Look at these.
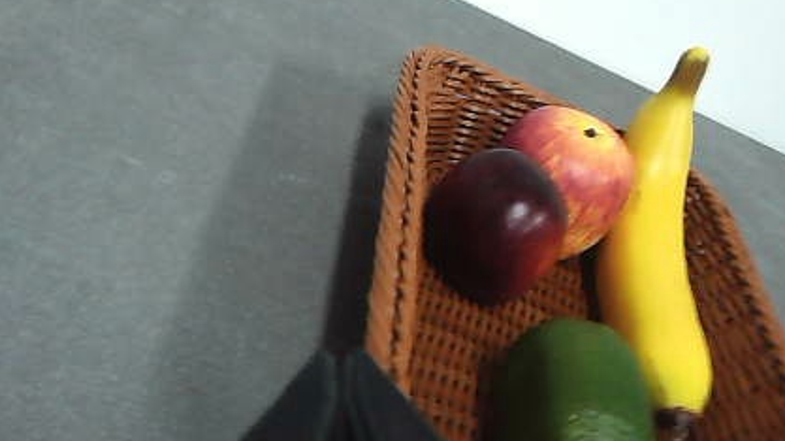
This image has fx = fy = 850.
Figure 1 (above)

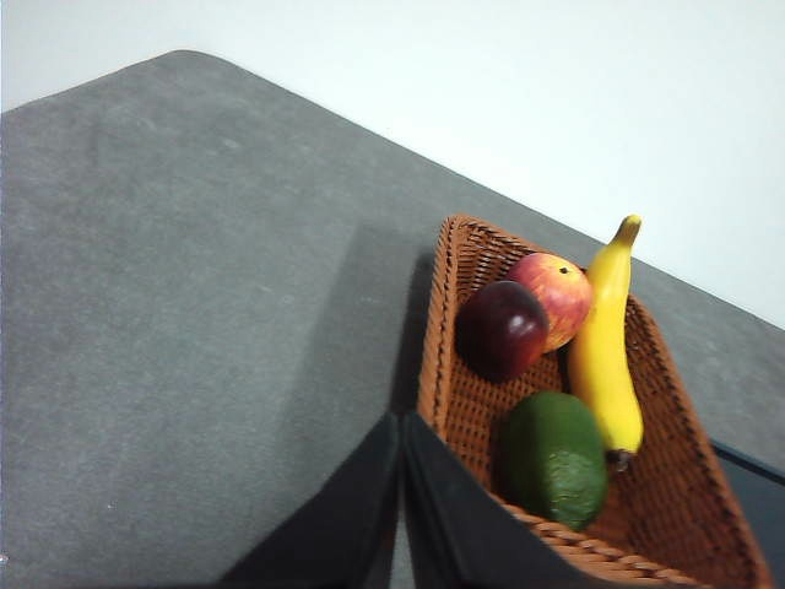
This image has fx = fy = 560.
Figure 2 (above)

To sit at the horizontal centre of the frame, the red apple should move left.
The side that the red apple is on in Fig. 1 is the right.
